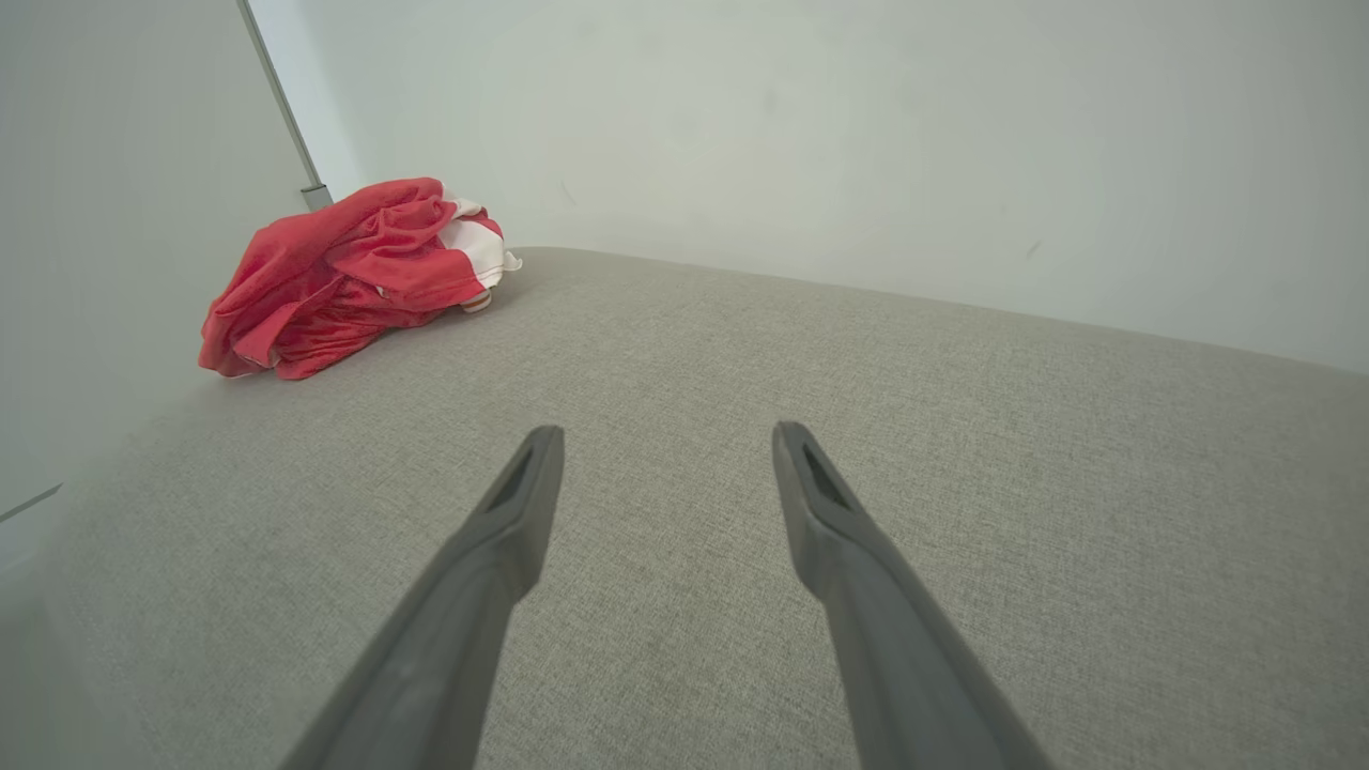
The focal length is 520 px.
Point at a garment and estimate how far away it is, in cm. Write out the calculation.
Position in the image: (354, 268)
Edge pixels: (202, 334), (492, 220)
Apparent span = sqrt((492 - 202)**2 + (334 - 220)**2) = 312 px
Physical span ~ 23.3 cm
Distance = focal length * physical span / apparent span = 520 * 23.3 / 312 = 38.8 cm
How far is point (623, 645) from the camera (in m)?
0.194
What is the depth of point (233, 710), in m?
0.203
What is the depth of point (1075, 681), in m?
0.162
